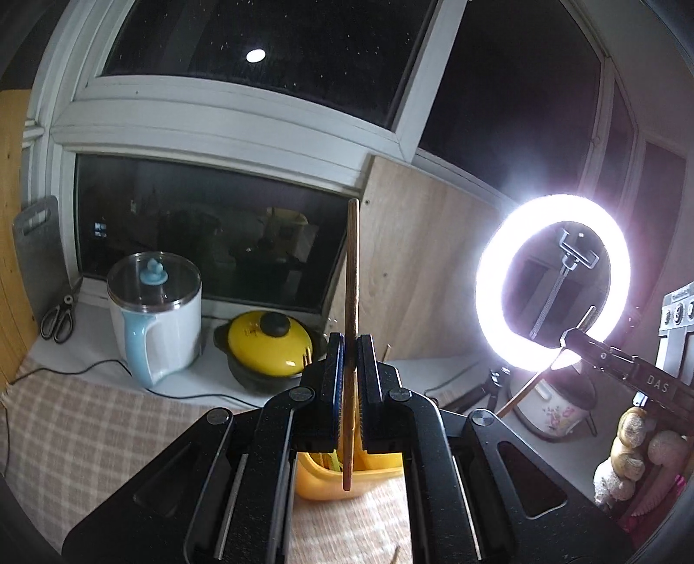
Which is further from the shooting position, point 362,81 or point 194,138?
point 362,81

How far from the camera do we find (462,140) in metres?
0.518

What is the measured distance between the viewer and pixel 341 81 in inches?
14.86

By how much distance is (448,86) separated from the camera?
1.442 ft

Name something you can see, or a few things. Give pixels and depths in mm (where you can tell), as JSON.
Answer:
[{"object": "checked cloth", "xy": [87, 434]}, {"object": "brown chopstick", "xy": [352, 278]}, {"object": "tub", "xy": [321, 482], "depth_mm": 212}, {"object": "white kettle", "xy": [156, 321], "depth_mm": 291}]

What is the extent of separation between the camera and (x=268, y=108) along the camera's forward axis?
0.349 m

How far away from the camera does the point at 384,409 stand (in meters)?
0.076

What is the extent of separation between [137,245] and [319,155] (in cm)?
41.5

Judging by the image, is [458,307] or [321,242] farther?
[458,307]

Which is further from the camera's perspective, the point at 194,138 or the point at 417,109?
the point at 417,109

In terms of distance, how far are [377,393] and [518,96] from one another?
0.790m

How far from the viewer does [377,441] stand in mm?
68

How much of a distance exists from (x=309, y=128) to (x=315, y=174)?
79 mm

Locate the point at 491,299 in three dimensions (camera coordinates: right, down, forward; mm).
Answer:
(190, 33, 317)

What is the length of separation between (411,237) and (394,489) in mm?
447

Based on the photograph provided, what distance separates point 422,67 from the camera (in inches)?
14.81

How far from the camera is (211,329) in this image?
1.615 feet

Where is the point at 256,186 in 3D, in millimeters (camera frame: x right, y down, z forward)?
(-171, -165, 461)
